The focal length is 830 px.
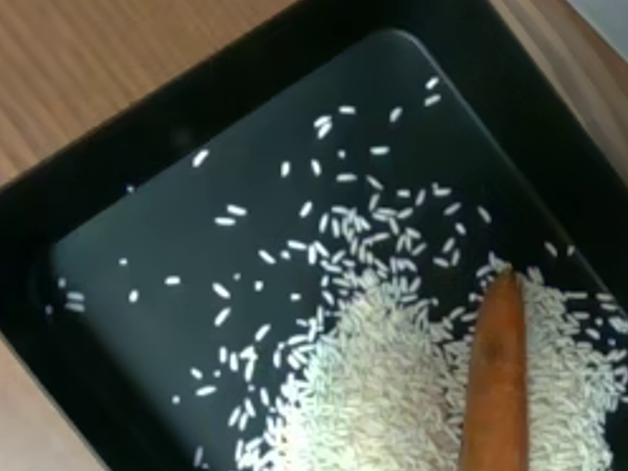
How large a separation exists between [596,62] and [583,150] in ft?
0.21

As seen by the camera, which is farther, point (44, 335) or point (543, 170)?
point (543, 170)

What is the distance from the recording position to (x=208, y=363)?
28.2 cm

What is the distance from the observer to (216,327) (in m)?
0.28

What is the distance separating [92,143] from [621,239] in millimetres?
180

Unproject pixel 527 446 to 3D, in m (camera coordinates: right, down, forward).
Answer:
(0.073, 0.072, 0.269)

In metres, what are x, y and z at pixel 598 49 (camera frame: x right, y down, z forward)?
(0.115, -0.075, 0.328)

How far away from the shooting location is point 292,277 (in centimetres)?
29.1

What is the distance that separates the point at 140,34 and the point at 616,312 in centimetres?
20.1

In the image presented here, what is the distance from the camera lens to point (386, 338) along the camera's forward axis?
0.948 feet

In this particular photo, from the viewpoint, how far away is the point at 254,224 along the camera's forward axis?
11.55 inches

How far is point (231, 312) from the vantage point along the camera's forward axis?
286mm

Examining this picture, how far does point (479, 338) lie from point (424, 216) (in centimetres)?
5.0

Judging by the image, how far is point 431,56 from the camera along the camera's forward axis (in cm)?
31.2

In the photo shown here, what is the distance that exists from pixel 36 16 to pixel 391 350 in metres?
0.17

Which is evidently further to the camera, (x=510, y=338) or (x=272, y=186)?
(x=272, y=186)

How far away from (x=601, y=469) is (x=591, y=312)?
0.06m

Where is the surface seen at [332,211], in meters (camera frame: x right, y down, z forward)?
(0.008, -0.008, 0.297)

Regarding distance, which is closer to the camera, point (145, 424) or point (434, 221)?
point (145, 424)

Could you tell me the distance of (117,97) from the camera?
30.1cm

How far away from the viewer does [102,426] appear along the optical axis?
0.27 metres
